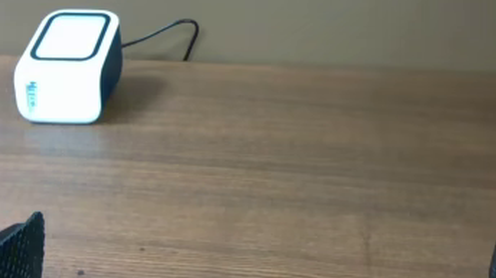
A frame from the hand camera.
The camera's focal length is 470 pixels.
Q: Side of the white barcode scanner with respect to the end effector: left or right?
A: left
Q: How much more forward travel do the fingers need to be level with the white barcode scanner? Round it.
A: 0.36 m
